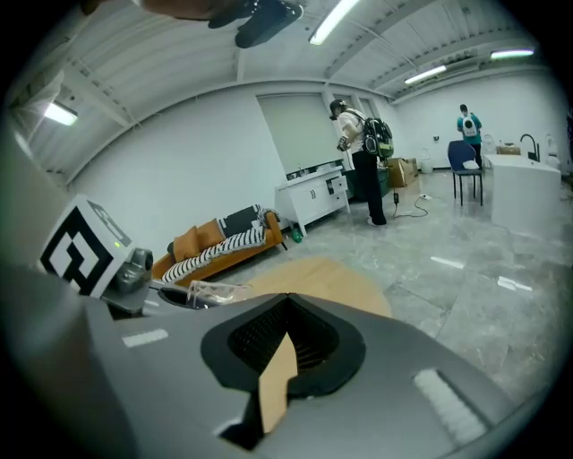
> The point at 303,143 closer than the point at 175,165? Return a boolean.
false
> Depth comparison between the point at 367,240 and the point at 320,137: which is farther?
the point at 320,137
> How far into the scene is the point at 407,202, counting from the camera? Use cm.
161 cm
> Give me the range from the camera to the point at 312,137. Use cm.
226 cm
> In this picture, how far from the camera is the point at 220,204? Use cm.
180 cm
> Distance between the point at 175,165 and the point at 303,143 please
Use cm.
211 cm
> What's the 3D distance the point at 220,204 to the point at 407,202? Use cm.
277 cm
